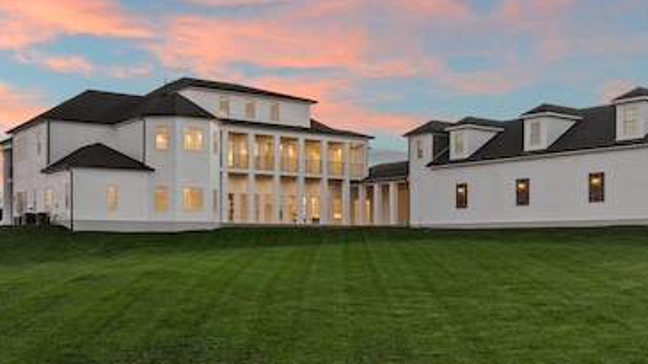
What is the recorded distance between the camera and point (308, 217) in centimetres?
6373

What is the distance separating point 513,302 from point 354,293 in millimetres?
3727

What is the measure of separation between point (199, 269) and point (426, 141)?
34.5 meters

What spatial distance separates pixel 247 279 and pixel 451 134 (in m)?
35.3

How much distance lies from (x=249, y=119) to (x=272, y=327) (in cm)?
4686

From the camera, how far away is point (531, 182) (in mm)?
46767

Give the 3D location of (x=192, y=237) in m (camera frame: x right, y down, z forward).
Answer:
(-7.58, 3.19, 45.30)

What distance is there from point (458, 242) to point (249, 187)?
90.1 ft

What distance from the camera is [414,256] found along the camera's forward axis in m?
26.9

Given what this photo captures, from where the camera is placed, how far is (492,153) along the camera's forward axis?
50144 mm

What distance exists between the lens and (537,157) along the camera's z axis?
4629 cm

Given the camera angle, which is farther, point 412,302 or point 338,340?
point 412,302

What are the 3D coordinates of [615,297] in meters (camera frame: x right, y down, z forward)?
(6.14, 2.44, 15.89)

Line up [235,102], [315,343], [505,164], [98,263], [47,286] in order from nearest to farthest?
[315,343], [47,286], [98,263], [505,164], [235,102]

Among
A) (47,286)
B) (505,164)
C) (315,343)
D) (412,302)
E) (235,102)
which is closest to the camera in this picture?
(315,343)

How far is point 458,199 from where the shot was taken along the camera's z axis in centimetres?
5220

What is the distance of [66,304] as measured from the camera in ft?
54.7

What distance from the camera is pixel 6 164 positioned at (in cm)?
6456

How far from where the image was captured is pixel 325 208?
63239mm

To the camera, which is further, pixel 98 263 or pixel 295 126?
pixel 295 126

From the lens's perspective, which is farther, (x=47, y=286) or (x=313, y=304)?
(x=47, y=286)

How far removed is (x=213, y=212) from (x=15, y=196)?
17.1 m

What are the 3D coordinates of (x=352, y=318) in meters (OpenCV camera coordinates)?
(0.54, 2.56, 14.42)
